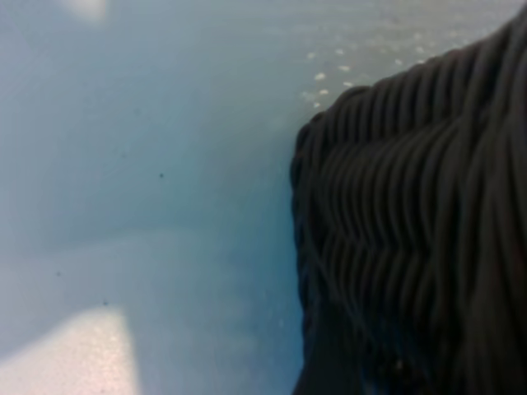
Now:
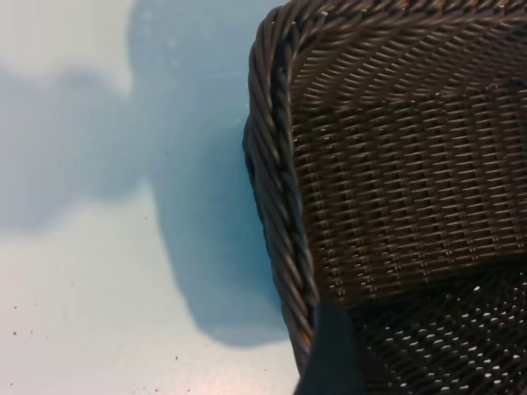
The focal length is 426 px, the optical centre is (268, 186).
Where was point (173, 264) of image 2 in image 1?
out of view
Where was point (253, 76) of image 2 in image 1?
moved
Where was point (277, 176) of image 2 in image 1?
moved
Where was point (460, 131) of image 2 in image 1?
out of view
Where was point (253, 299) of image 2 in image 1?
out of view
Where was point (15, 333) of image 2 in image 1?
out of view
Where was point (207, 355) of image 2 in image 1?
out of view
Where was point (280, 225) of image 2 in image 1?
moved
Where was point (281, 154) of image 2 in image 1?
moved
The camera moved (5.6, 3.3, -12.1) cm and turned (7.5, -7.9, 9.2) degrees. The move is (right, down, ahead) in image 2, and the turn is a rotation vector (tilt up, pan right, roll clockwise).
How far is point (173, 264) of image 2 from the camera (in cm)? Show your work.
Match in image 1: out of view, so can't triangulate
Estimated depth ≈ 13.4 cm
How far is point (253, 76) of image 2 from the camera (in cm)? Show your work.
Match in image 1: it moved, so can't triangulate
Estimated depth ≈ 10.3 cm
